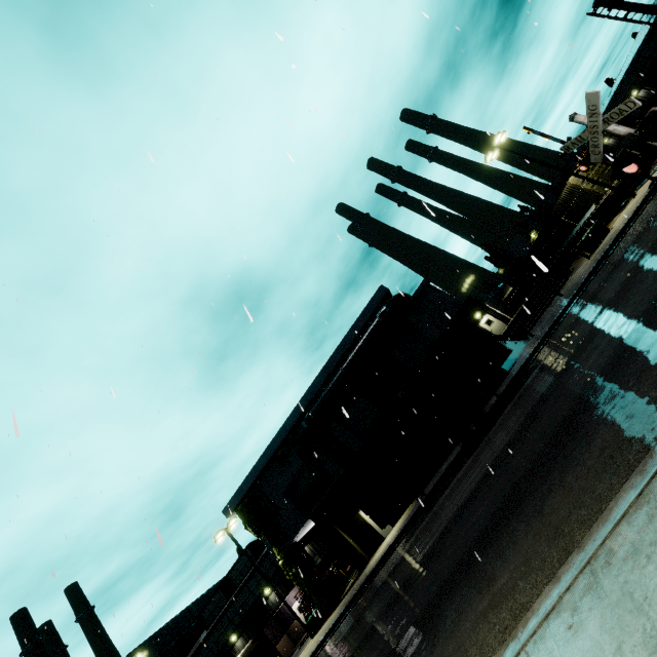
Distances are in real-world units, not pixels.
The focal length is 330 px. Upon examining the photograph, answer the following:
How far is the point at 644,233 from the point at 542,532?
46.4 feet

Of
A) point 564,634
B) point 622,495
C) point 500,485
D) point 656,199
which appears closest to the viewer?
point 564,634

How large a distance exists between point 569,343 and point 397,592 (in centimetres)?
1106

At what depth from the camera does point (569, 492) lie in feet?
18.0

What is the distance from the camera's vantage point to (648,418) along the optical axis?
191 inches

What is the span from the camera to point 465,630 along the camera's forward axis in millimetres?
5602

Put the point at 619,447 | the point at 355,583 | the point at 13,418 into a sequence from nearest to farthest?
1. the point at 13,418
2. the point at 619,447
3. the point at 355,583

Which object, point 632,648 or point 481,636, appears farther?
point 481,636

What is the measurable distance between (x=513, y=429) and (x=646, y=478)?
8.88 m

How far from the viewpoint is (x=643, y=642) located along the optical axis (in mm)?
2496

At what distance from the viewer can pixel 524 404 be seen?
41.7ft

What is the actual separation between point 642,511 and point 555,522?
91.4 inches

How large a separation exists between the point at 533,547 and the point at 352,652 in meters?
10.4

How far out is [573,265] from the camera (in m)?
32.2

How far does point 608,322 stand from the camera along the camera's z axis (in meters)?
9.77

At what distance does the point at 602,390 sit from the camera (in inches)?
275

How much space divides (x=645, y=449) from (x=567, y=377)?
6.21 m

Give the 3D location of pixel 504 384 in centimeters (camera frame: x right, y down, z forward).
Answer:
(1038, 330, 1936)

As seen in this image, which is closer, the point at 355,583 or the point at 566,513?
the point at 566,513

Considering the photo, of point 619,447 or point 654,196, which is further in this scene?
point 654,196

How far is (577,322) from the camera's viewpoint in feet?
44.9

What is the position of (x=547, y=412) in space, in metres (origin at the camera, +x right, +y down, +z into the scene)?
(6.29, 2.40, 9.42)

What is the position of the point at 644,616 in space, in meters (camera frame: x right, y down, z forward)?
(2.52, 2.30, 2.62)
